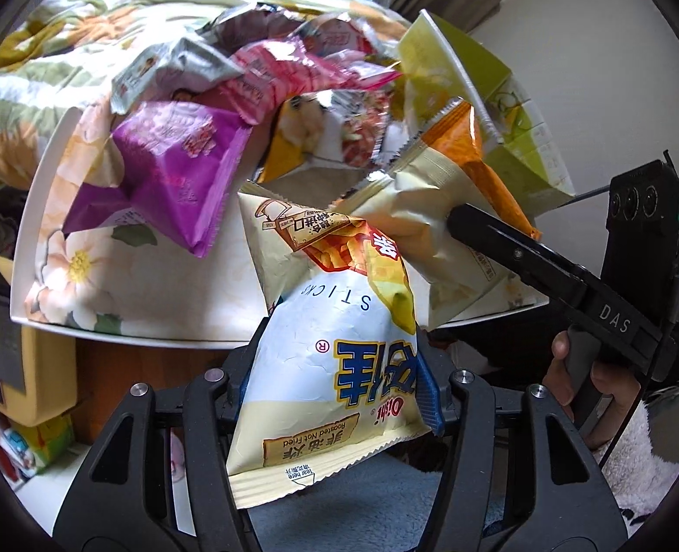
Operator: distance from camera to the spot at pixel (356, 105)?
Robot: approximately 17.8 centimetres
Operator: How far into the scene is the spot at pixel (212, 248), counting from the camera?
Robot: approximately 19.6 centimetres
Operator: Between the spot at pixel (269, 384) and the spot at pixel (142, 139), how much farther out is the latter?
Robot: approximately 3.5 centimetres
Operator: I'd like to know the distance between the spot at pixel (326, 321) and the spot at pixel (212, 248).
Robot: approximately 15.5 centimetres
Operator: Tell me the distance from the viewpoint to the spot at pixel (447, 89).
Robot: approximately 22.4 centimetres
Operator: camera to the spot at pixel (326, 321) distance pls
Robot: approximately 8.1 centimetres
